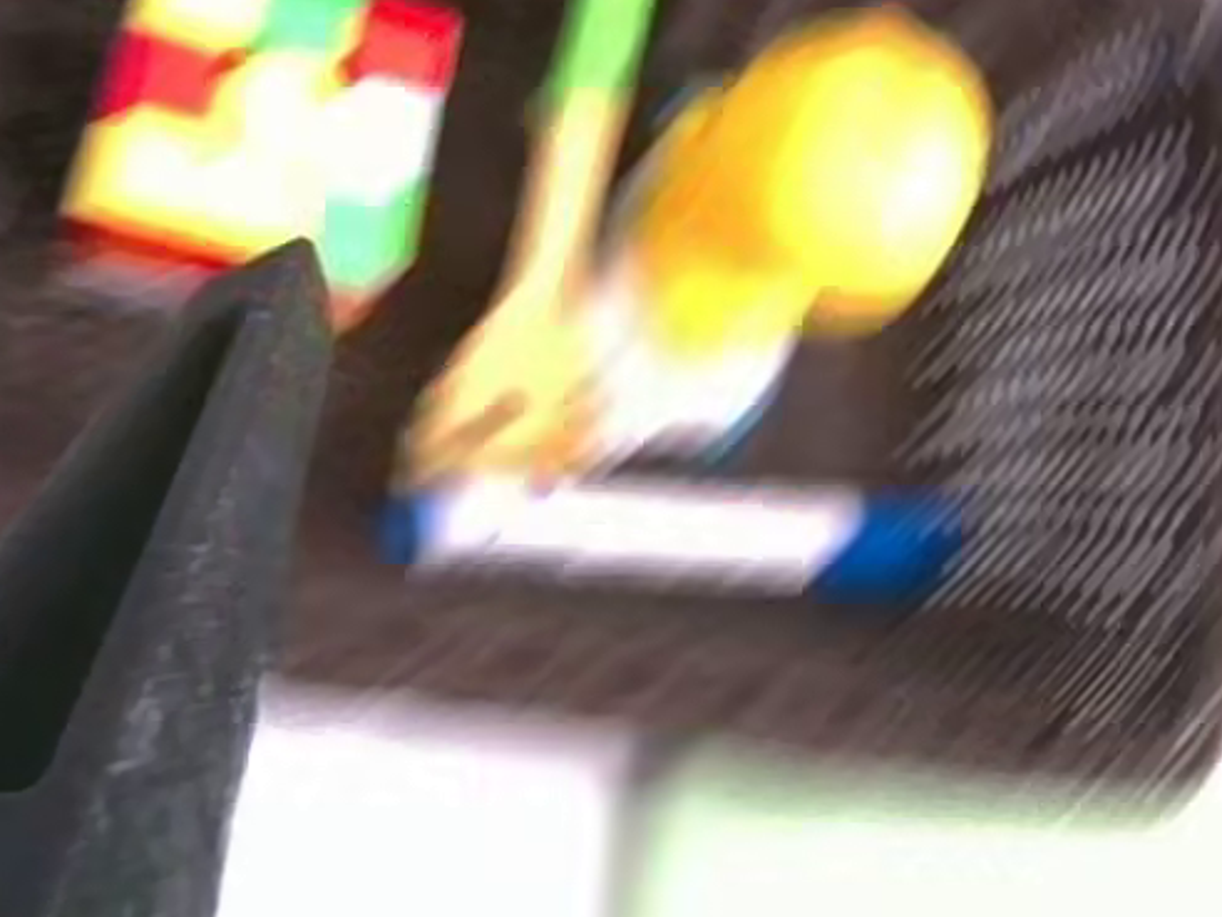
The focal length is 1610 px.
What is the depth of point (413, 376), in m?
0.368
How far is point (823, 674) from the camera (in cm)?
29.8
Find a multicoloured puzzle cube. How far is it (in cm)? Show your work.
Position in the image: (276, 63)
Edges: (102, 81), (427, 182)
Span in pixels = √((427 - 102)² + (182 - 81)²) = 340 px
Actual span ≈ 6.2 cm
Distance = focal length × actual span / span in pixels = 1610 × 6.2 / 340 = 29.4 cm
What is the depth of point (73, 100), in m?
0.350
